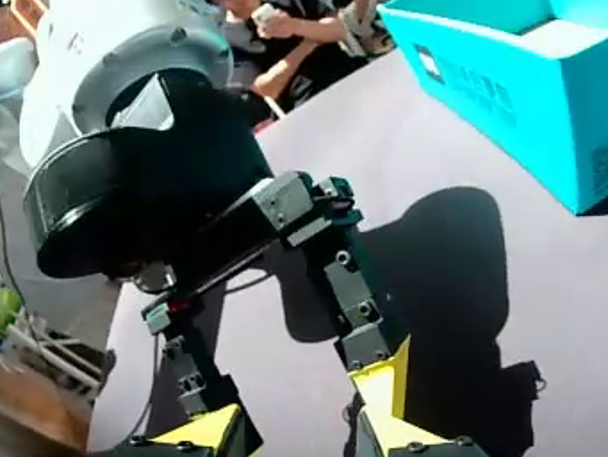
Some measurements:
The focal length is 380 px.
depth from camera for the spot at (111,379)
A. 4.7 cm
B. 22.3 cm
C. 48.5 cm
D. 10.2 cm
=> C.
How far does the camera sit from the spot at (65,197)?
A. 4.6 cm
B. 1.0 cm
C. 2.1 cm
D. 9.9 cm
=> D.
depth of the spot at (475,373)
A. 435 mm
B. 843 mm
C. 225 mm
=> C.
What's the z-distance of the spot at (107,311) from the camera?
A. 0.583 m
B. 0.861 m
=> B.
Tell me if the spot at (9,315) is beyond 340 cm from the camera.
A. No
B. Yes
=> A.
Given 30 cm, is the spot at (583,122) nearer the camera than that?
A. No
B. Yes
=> B.
